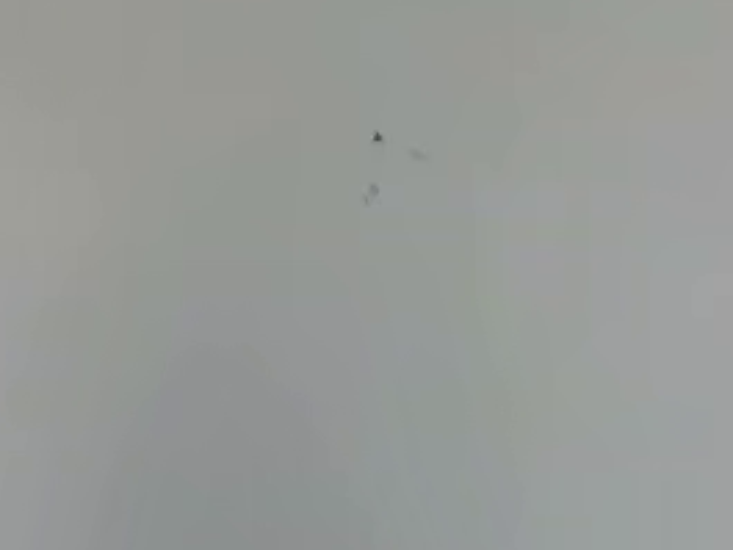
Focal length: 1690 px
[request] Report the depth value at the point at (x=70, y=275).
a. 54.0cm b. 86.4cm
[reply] a
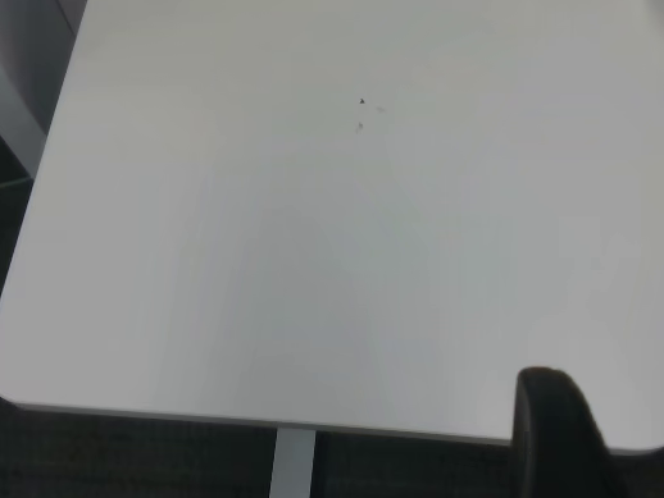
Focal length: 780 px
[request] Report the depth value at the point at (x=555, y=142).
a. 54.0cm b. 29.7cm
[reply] a
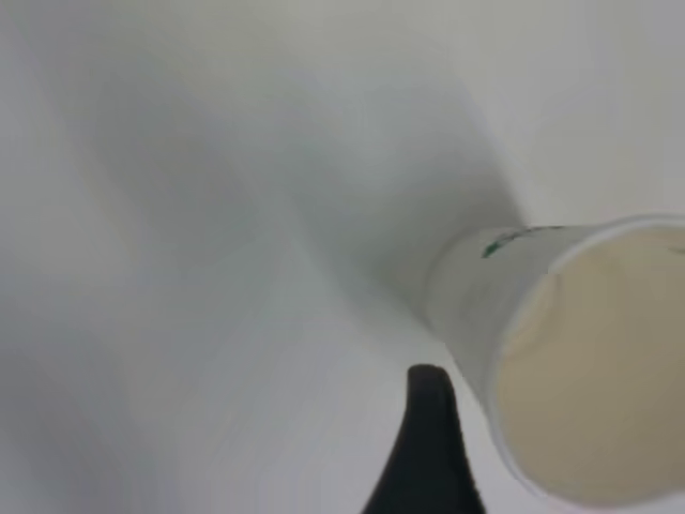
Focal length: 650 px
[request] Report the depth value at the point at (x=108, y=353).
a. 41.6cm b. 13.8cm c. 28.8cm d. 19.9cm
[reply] c
